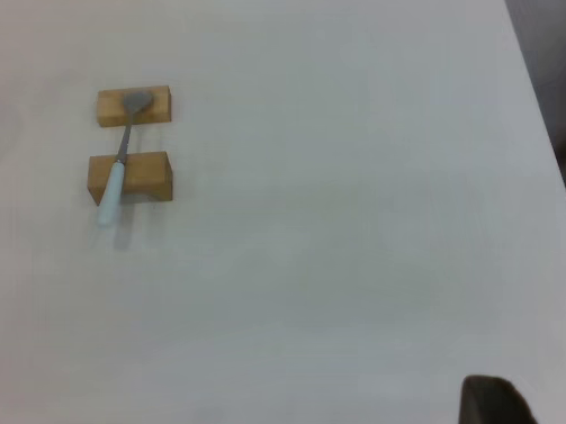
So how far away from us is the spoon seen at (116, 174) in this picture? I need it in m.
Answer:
around 0.521 meters
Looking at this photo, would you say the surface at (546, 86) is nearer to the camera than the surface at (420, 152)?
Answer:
no
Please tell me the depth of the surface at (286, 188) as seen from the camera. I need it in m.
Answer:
around 0.555 meters
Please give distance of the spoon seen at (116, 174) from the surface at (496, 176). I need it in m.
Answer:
around 0.301 meters
